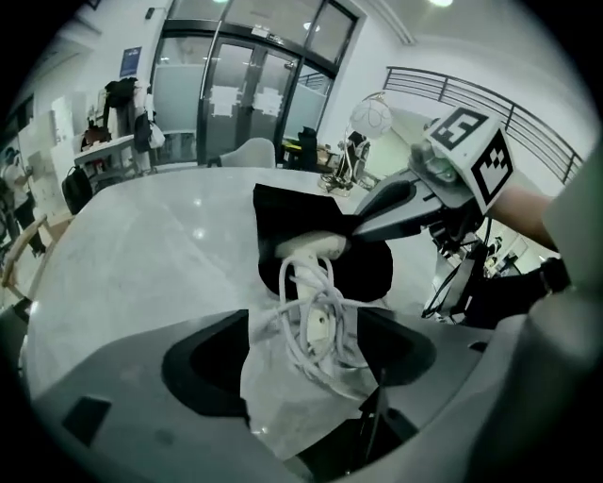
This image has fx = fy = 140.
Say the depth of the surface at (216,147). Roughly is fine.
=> Around 217 cm.
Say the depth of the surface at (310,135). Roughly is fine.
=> Around 227 cm.
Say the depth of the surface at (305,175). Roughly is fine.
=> Around 60 cm.
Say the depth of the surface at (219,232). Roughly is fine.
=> Around 22 cm.
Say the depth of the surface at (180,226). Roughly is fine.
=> Around 21 cm.
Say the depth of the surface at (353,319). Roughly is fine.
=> Around 18 cm.
